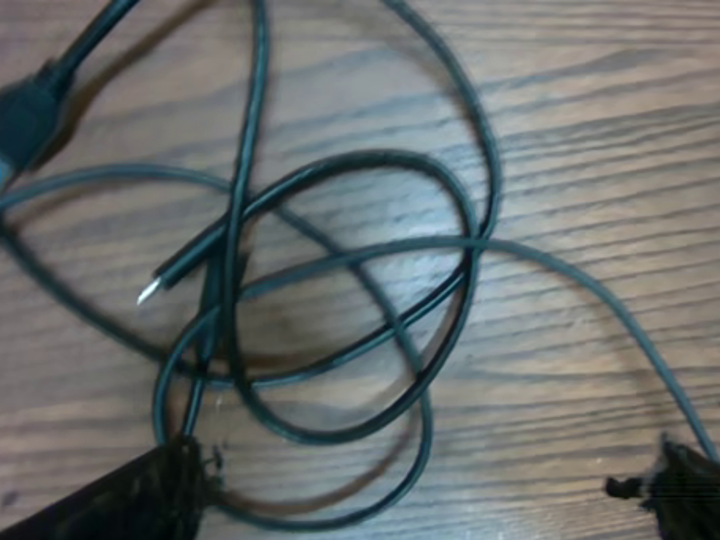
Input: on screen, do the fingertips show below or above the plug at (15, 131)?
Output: In the shot, the fingertips are below the plug at (15, 131).
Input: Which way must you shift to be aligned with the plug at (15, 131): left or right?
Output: For the plug at (15, 131), it's left.
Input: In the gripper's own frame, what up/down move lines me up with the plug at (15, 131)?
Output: The gripper should go 4.6 centimetres up.
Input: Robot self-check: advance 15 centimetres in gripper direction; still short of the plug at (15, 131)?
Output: No
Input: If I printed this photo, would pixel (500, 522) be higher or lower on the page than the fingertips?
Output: In the photo, pixel (500, 522) appears lower than the fingertips.
